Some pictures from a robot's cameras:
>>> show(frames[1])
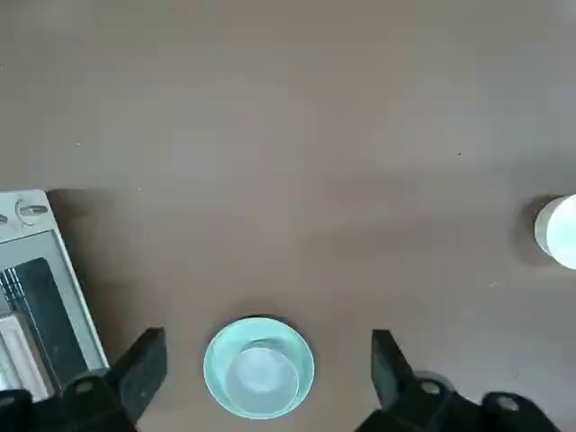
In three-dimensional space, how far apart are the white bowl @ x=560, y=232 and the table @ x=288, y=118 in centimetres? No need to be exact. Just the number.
45

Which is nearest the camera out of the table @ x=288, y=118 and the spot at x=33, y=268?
spot at x=33, y=268

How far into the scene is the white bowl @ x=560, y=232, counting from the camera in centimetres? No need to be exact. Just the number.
53

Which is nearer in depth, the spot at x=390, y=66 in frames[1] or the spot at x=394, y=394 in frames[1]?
spot at x=394, y=394 in frames[1]

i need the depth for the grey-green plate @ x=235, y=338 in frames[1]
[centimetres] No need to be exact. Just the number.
59

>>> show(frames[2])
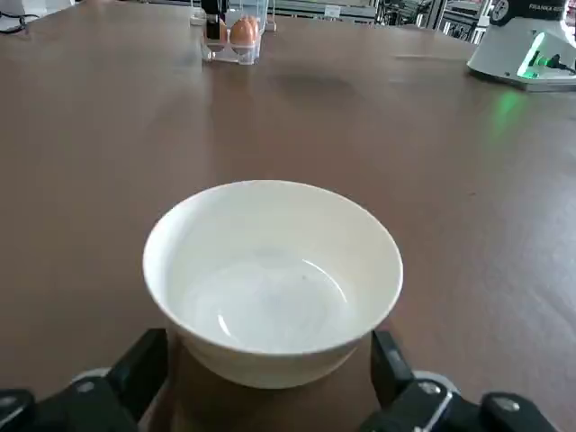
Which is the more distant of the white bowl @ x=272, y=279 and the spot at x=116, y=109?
spot at x=116, y=109

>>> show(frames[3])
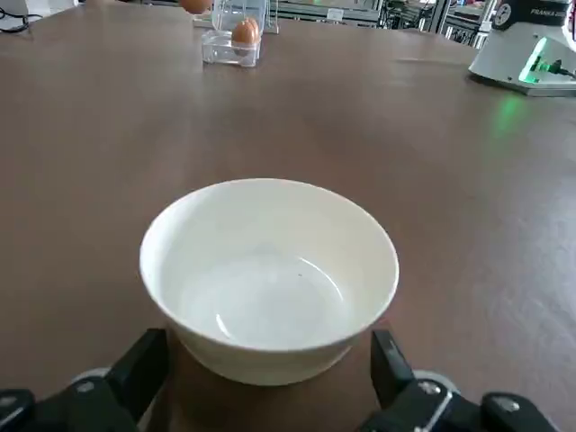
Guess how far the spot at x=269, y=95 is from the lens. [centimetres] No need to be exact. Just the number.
50

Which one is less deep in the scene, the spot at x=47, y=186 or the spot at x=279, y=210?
spot at x=279, y=210

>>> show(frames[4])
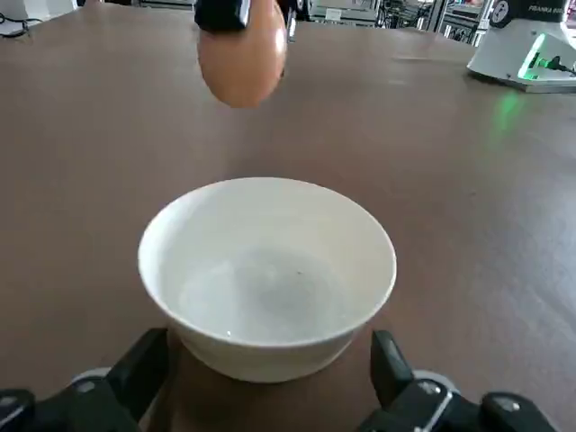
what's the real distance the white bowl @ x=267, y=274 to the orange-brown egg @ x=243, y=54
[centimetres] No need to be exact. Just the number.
12

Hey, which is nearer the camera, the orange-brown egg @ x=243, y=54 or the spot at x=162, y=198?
orange-brown egg @ x=243, y=54

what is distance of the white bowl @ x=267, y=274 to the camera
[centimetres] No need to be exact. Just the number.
19

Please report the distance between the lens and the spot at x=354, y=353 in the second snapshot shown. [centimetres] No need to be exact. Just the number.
17

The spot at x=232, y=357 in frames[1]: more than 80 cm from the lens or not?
No.

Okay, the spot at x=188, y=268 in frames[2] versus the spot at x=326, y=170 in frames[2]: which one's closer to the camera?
spot at x=188, y=268 in frames[2]

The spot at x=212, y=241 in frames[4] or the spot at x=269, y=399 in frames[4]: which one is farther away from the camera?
spot at x=212, y=241 in frames[4]

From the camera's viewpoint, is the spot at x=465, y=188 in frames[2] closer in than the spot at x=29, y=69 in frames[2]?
Yes.

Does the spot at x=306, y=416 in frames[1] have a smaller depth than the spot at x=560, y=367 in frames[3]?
No.

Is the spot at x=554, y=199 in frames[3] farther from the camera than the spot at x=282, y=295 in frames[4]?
Yes.

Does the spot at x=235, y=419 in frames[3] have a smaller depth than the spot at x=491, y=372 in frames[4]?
Yes.

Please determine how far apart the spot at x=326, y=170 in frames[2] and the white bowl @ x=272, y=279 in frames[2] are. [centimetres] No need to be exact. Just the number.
16

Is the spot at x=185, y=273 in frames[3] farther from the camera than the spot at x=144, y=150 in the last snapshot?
No.

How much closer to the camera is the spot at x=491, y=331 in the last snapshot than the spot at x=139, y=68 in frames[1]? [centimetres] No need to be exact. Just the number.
35

